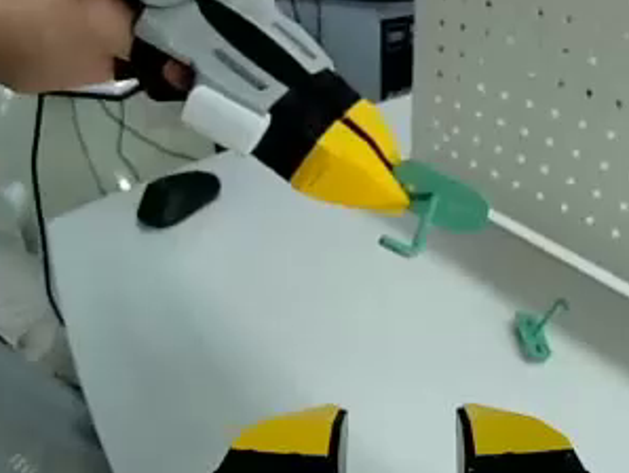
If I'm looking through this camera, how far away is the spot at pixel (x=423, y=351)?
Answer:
29.9 cm
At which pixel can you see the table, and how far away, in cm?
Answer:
(x=245, y=311), 34.8 cm
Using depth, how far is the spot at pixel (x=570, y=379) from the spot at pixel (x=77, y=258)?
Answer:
45.6 cm
